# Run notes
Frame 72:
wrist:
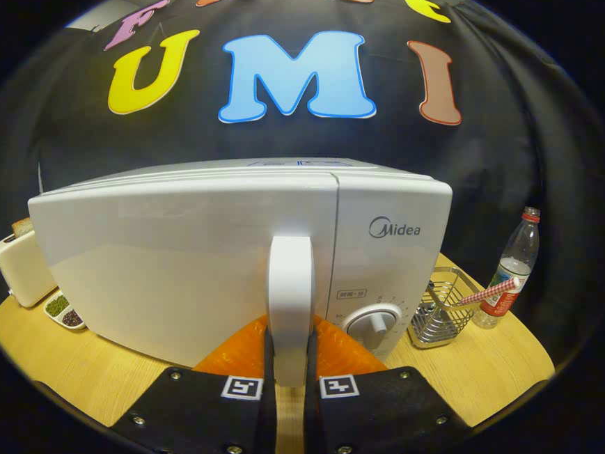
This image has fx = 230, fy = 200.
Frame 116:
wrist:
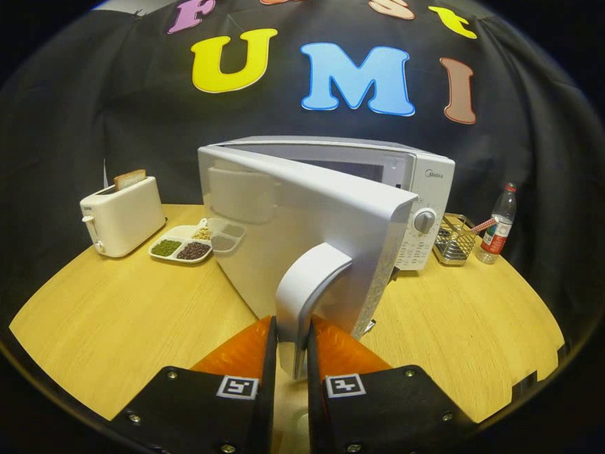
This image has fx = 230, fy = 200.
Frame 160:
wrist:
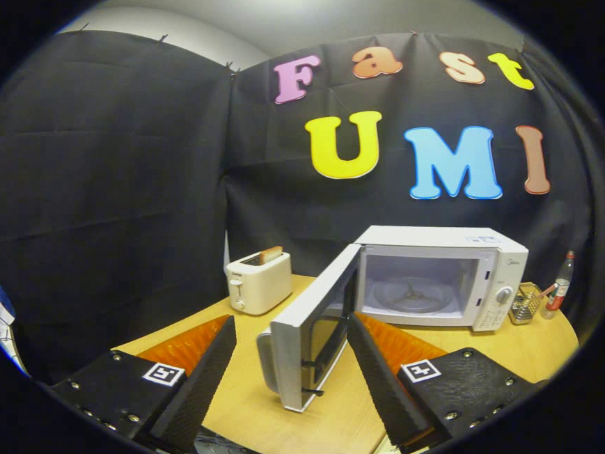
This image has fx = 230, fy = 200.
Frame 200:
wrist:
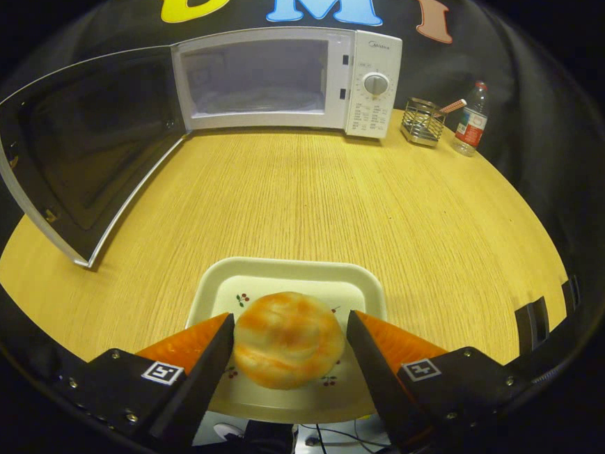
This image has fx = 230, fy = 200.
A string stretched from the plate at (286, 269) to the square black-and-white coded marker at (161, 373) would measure 139 millimetres.
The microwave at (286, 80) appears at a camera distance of 334 millimetres.
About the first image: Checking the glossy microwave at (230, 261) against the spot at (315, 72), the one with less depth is the glossy microwave at (230, 261).
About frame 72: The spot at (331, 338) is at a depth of 105 millimetres.
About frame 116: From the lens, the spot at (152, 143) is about 640 millimetres away.
